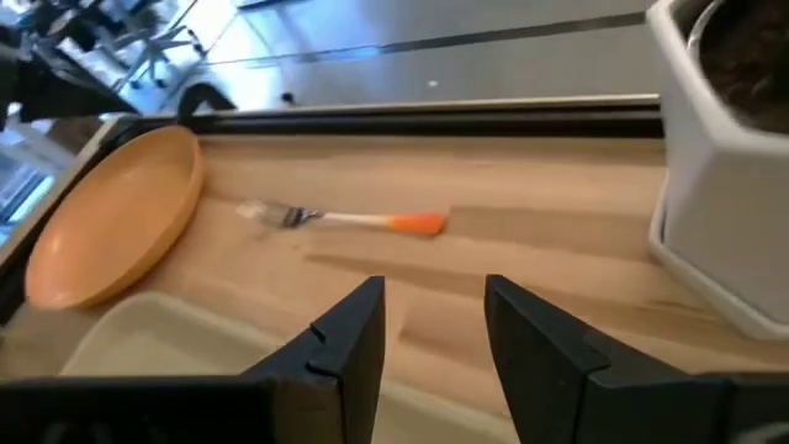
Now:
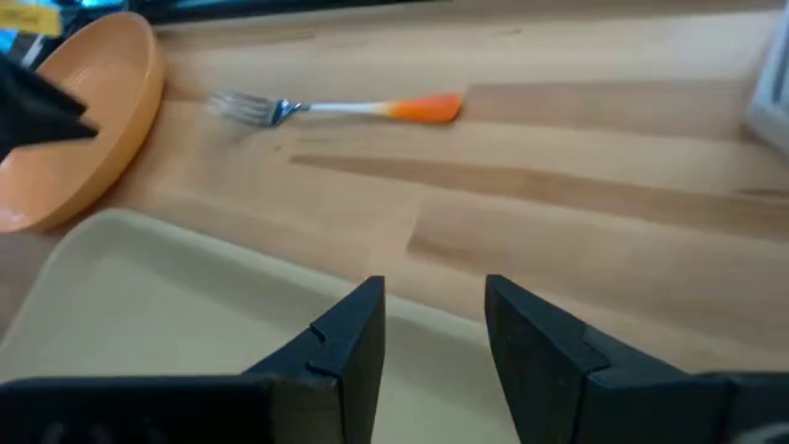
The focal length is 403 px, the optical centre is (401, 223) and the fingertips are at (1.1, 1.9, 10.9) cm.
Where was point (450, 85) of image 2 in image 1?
[436, 205]
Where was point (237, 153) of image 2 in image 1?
[261, 249]
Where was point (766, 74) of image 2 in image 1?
[655, 216]
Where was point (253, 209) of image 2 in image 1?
[270, 297]
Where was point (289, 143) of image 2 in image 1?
[305, 244]
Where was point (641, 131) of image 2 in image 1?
[579, 251]
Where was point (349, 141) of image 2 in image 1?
[354, 245]
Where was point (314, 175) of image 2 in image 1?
[324, 272]
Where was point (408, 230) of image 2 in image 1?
[399, 322]
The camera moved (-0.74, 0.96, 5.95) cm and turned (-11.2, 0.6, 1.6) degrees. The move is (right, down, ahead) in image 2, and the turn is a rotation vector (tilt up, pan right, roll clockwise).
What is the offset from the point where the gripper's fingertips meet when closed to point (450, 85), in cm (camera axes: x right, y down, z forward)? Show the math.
Match in image 1: (436, 205)
Lens distortion: small
Corrected for the turn = (436, 205) rotated by (11.2, -0.6, -1.6) degrees = (431, 123)
Parallax in y = 123 − 85 = 38 px
Pixels from centre = 123 − 223 = -100 px
Depth = (focal length × move down − pixels from centre × move ahead) ÷ parallax = (403 × 0.96 − (-100) × 5.95) ÷ 38 = (386.88 − (-595)) ÷ 38 = 981.88 ÷ 38 = 25.8 cm
Right of the camera = (x − centre x) × depth ÷ focal length = (450 − 401) × 25.8 ÷ 403 = 3.1 cm
Down from the camera = (y − centre y) × depth ÷ focal length = (85 − 223) × 25.8 ÷ 403 = -8.8 cm
From the fingertips = (right, down, depth) − fingertips = (3.1, -8.8, 25.8) − (1.1, 1.9, 10.9) = (2.0, -10.7, 14.9) cm
If I closed now, would that point be between the fingertips? no
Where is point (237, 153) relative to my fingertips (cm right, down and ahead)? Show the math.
Match in image 1: (261, 249)
Lens distortion: small
Corrected for the turn = (261, 249) rotated by (11.2, -0.6, -1.6) degrees = (255, 174)
Parallax in y = 174 − 153 = 21 px
Pixels from centre = 174 − 223 = -49 px
Depth = (focal length × move down − pixels from centre × move ahead) ÷ parallax = (403 × 0.96 − (-49) × 5.95) ÷ 21 = (386.88 − (-291.55)) ÷ 21 = 678.43 ÷ 21 = 32.3 cm
Right of the camera ≈ -13.3 cm
Down from the camera ≈ -5.6 cm
From the fingertips = (right, down, depth) − fingertips = (-13.3, -5.6, 32.3) − (1.1, 1.9, 10.9) = (-14.4, -7.5, 21.4) cm
If I closed now, would that point be between the fingertips? no
